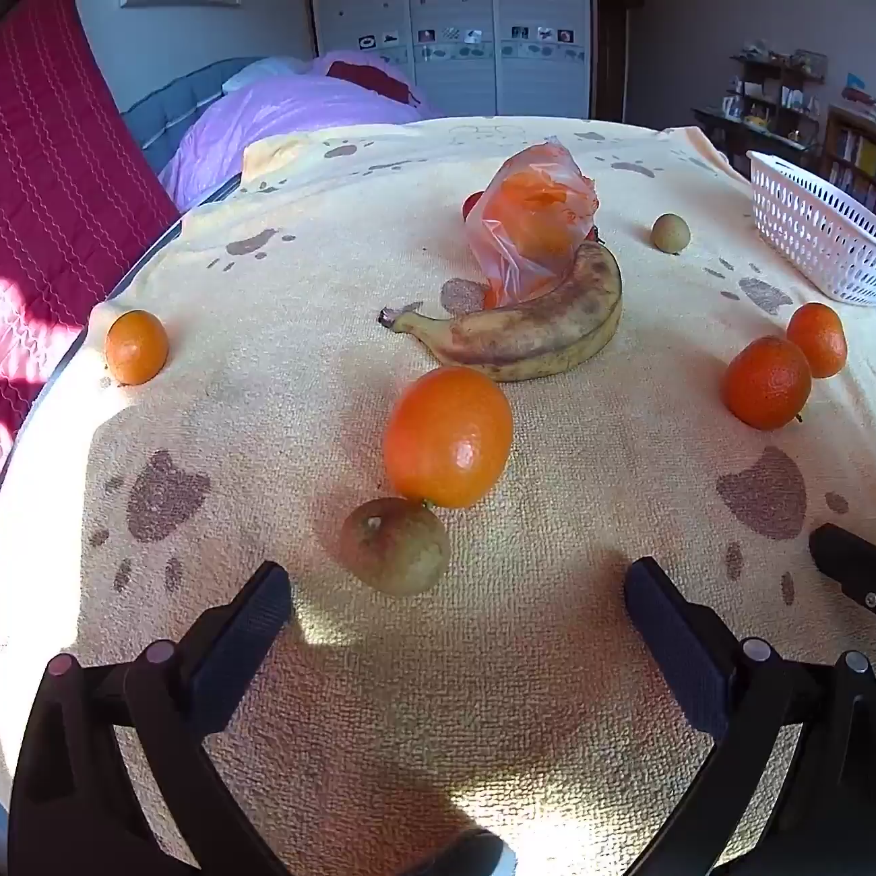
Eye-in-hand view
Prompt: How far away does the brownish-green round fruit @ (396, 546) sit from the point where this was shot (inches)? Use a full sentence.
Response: Measured from the camera, the brownish-green round fruit @ (396, 546) is 3.9 inches away.

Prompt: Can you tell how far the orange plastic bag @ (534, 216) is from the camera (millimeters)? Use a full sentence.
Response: The estimated depth of the orange plastic bag @ (534, 216) from the camera is 158 millimeters.

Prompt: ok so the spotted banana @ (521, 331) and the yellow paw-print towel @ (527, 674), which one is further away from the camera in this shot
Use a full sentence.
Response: Of the spotted banana @ (521, 331) and the yellow paw-print towel @ (527, 674), the one with the larger depth is the spotted banana.

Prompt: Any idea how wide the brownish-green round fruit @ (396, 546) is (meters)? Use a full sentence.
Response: The width of the brownish-green round fruit @ (396, 546) is 0.028 meters.

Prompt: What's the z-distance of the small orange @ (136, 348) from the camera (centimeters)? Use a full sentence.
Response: The small orange @ (136, 348) appears at a camera distance of 16.2 centimeters.

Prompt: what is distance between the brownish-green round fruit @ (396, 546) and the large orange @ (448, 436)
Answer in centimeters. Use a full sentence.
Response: distance from the brownish-green round fruit @ (396, 546) to the large orange @ (448, 436) is roughly 3.0 centimeters

